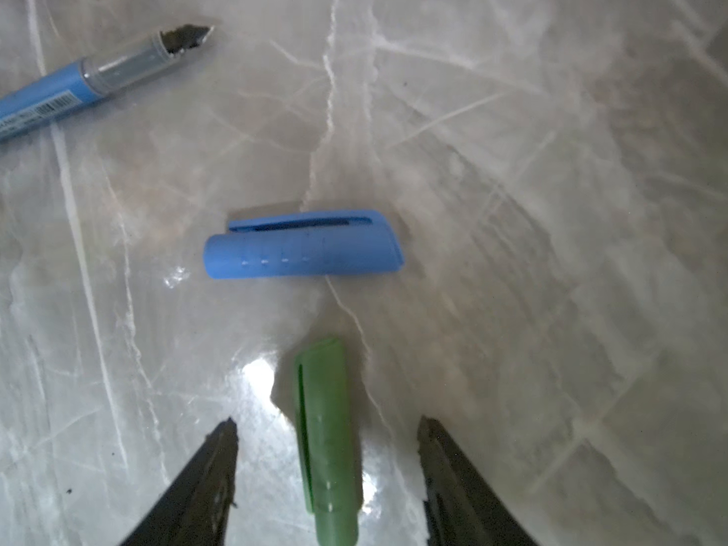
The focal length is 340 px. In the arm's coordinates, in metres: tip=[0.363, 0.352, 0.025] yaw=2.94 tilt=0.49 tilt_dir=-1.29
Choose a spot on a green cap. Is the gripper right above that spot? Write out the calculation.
Green cap: at (326, 432)
Spot straight below the gripper: (323, 434)
Offset right in the image: about 0.002 m
Offset up in the image: about 0.000 m
Image right, in the arm's axes = (cos(yaw), sin(yaw)) = (cos(2.94), sin(2.94)) = (-0.980, 0.200)
Image up, in the arm's axes = (-sin(yaw), cos(yaw)) = (-0.200, -0.980)
Move = offset right * image right + offset up * image up = 0.002 * (-0.980, 0.200) + 0.000 * (-0.200, -0.980) = (-0.002, 0.000) m
Goal = tip + move = (0.363, 0.352) + (-0.002, 0.000) = (0.361, 0.352) m
Length of the move = sqrt((-0.002)^2 + 0.000^2) = 0.002 m
Lined up (within 0.02 m)? 0.002 < 0.02, so yes
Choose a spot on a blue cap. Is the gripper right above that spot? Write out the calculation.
Blue cap: at (302, 243)
Spot straight below the gripper: (323, 434)
Offset right in the image: about -0.005 m
Offset up in the image: about 0.051 m
Image right, in the arm's axes = (cos(yaw), sin(yaw)) = (cos(2.94), sin(2.94)) = (-0.980, 0.200)
Image up, in the arm's axes = (-sin(yaw), cos(yaw)) = (-0.200, -0.980)
Move = offset right * image right + offset up * image up = -0.005 * (-0.980, 0.200) + 0.051 * (-0.200, -0.980) = (-0.005, -0.051) m
Goal = tip + move = (0.363, 0.352) + (-0.005, -0.051) = (0.358, 0.301) m
Length of the move = sqrt((-0.005)^2 + (-0.051)^2) = 0.051 m
Lined up (within 0.02 m)? 0.051 >= 0.02, so no
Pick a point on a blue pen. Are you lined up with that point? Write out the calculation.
Blue pen: at (54, 99)
Spot straight below the gripper: (323, 434)
Offset right in the image: about -0.091 m
Offset up in the image: about 0.096 m
Image right, in the arm's axes = (cos(yaw), sin(yaw)) = (cos(2.94), sin(2.94)) = (-0.980, 0.200)
Image up, in the arm's axes = (-sin(yaw), cos(yaw)) = (-0.200, -0.980)
Move = offset right * image right + offset up * image up = -0.091 * (-0.980, 0.200) + 0.096 * (-0.200, -0.980) = (0.070, -0.112) m
Goal = tip + move = (0.363, 0.352) + (0.070, -0.112) = (0.433, 0.240) m
Length of the move = sqrt(0.070^2 + (-0.112)^2) = 0.132 m
Lined up (within 0.02 m)? 0.132 >= 0.02, so no
